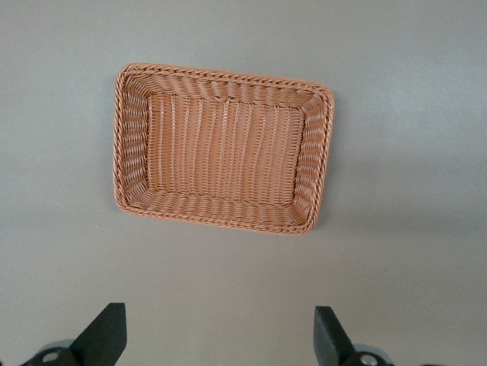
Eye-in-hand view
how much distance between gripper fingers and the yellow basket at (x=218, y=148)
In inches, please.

Around 17.2 inches.

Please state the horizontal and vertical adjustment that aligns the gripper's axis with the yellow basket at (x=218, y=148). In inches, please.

Left 1.2 inches, up 4.8 inches.

